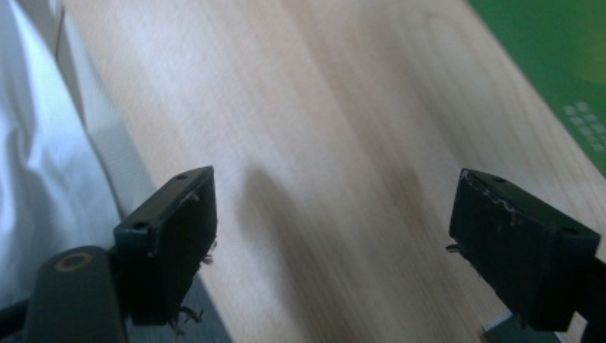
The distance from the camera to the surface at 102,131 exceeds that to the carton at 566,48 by 90 mm.
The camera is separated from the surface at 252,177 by 122 mm.
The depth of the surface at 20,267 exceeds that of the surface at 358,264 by 84 mm.
